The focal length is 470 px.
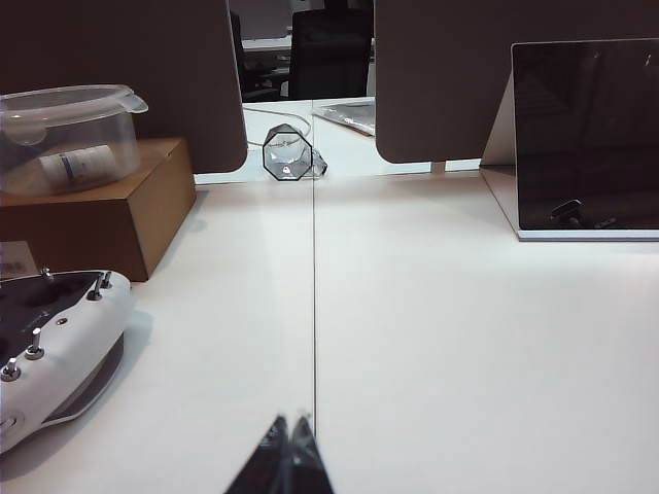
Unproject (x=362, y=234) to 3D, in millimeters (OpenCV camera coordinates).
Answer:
(30, -17, 562)

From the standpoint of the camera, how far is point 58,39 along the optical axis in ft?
2.02

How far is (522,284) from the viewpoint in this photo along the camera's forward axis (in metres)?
0.45

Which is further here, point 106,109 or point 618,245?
point 618,245

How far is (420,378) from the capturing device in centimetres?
34.3

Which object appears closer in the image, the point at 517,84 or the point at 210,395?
the point at 210,395

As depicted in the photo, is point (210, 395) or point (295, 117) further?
point (295, 117)

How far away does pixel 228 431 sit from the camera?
0.31m

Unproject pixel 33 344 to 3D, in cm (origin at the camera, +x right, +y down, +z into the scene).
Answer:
(-19.3, 6.1, 29.8)

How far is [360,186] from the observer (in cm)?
71.1

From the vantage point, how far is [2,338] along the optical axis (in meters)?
0.32

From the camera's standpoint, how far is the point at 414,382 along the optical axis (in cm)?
34.0

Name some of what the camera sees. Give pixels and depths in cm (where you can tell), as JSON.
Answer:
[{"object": "white controller", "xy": [51, 344], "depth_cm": 30.2}, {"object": "clear plastic tub", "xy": [70, 136]}]

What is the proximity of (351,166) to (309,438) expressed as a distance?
0.57 m

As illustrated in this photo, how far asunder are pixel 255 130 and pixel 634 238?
80.3 cm

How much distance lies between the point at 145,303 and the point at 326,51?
2104 millimetres

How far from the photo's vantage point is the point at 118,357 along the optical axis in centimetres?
36.3

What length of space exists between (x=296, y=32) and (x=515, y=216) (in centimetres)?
205.6
